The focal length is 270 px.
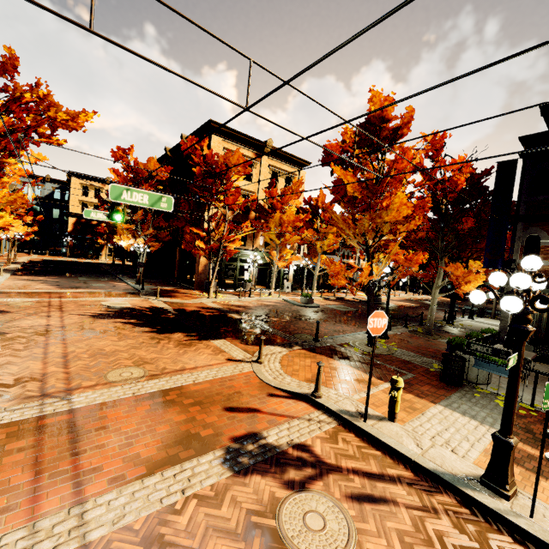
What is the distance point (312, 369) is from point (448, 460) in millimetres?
4263

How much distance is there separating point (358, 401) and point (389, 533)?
331cm

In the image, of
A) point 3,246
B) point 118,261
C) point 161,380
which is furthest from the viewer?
point 118,261

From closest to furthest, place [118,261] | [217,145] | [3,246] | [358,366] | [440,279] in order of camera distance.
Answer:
[358,366]
[440,279]
[217,145]
[3,246]
[118,261]

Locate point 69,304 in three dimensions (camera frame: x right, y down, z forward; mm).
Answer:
(-10648, 1578, 14227)

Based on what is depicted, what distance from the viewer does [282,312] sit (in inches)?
707

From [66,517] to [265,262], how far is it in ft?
81.8

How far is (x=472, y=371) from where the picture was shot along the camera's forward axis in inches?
334

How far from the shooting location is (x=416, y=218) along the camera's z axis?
34.1 feet

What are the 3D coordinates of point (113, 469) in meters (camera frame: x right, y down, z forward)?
(-2.43, 2.94, 4.14)

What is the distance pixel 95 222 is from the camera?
2009 inches

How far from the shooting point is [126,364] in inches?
310

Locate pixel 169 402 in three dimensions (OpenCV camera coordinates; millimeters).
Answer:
(-2333, 2847, 6094)

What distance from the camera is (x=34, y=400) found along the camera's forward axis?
5711mm

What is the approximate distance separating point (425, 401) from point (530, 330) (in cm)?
397

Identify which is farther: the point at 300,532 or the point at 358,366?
the point at 358,366

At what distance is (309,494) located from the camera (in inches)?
159

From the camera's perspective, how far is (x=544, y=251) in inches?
463

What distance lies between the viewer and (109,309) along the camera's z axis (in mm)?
14180

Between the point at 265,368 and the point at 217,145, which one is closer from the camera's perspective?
the point at 265,368

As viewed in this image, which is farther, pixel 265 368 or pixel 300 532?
pixel 265 368

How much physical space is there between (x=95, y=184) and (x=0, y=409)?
185 ft

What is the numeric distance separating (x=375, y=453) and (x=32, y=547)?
501 centimetres
